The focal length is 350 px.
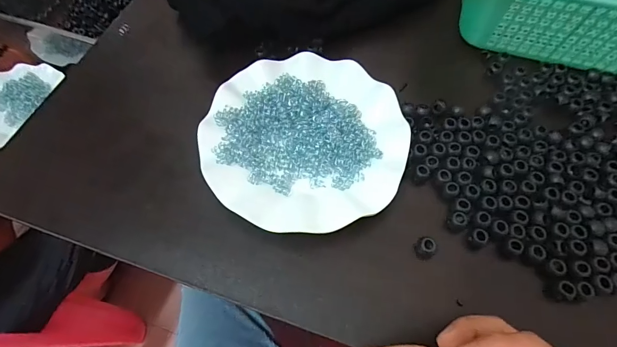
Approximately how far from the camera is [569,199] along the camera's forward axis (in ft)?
0.966

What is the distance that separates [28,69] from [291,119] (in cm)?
60.8

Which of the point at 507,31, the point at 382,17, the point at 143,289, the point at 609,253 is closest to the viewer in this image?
the point at 609,253

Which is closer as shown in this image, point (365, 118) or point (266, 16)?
point (365, 118)

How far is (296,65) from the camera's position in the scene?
35.6 centimetres

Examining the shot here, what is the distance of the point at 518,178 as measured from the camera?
0.306 m

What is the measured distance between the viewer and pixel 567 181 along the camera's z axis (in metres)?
0.302

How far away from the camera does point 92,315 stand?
0.753 m

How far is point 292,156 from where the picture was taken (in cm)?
32.0

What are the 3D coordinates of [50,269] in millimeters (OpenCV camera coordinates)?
(-455, 170, 611)

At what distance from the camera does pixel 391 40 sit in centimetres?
40.4

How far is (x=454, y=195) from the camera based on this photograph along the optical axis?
0.301 m

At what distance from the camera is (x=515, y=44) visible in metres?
0.362

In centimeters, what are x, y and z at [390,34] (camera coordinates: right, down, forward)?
(9.6, -16.2, 40.4)

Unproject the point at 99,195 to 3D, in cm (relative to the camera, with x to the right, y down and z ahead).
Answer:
(-19.4, 2.0, 32.0)

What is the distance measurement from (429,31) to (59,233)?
0.430m

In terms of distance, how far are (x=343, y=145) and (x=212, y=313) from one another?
0.324m

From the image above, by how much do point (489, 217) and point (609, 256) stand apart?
0.091 metres

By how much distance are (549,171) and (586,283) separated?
0.096 m

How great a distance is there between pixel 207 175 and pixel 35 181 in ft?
0.584

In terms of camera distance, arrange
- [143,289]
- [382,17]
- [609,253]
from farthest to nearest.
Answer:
[143,289] → [382,17] → [609,253]

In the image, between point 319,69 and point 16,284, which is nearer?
point 319,69

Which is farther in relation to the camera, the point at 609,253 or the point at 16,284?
the point at 16,284
